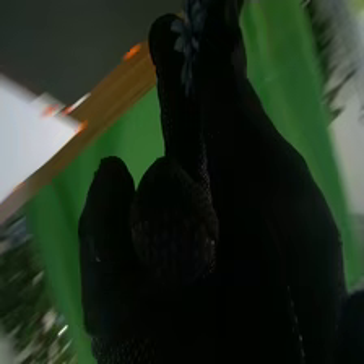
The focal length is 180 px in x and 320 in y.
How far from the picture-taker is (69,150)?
36.9 centimetres

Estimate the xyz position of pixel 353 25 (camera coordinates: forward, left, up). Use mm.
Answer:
(2259, -2094, 1083)

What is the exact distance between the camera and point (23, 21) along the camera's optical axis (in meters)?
0.168

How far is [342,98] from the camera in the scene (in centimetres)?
252.7

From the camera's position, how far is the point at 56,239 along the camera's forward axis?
122.1 cm

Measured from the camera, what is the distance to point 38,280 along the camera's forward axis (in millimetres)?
2459

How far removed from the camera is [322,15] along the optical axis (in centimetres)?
241.5

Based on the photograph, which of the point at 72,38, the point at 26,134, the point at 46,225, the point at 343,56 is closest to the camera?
the point at 72,38

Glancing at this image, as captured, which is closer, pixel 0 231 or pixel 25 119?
pixel 25 119

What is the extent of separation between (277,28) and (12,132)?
1379 millimetres

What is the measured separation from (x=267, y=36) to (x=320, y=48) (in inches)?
75.11

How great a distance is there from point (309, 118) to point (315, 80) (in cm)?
13.5

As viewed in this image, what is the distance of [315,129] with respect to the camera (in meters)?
1.210

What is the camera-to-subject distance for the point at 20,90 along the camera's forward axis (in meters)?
0.212

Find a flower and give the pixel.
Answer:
(189, 41)

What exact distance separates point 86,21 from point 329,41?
3189 mm

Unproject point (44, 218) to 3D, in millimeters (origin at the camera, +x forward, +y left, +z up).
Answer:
(1215, 929, -141)

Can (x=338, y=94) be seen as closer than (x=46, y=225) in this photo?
No
